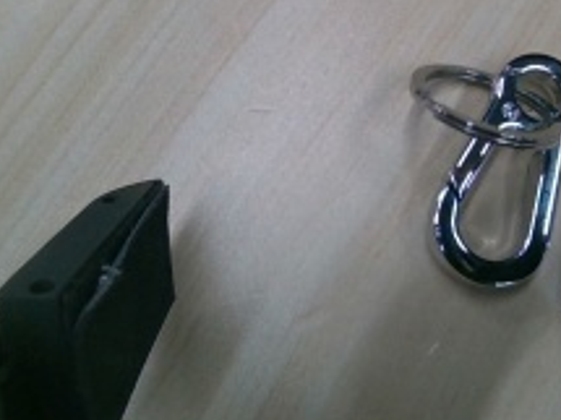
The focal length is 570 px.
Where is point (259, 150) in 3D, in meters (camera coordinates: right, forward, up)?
(-0.004, 0.118, 0.013)

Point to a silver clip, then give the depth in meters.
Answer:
(502, 183), 0.114 meters

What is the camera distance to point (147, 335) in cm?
8.5

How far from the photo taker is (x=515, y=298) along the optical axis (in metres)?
0.109

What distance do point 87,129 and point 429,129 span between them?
7.2 centimetres

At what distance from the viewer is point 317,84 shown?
120mm

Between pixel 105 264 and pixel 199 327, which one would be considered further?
pixel 199 327

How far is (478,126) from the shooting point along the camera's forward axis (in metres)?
0.114

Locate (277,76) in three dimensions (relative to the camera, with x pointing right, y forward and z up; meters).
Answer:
(0.000, 0.121, 0.029)

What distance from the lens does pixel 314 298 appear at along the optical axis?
0.111 meters

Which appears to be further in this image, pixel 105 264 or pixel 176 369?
pixel 176 369

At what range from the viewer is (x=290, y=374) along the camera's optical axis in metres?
0.108

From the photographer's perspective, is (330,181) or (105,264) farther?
(330,181)

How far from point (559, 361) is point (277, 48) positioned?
86 mm

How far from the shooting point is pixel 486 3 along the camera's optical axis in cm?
12.3

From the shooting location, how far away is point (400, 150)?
0.117 meters

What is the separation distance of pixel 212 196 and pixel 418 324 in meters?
0.048

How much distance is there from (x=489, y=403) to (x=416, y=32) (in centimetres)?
7.8
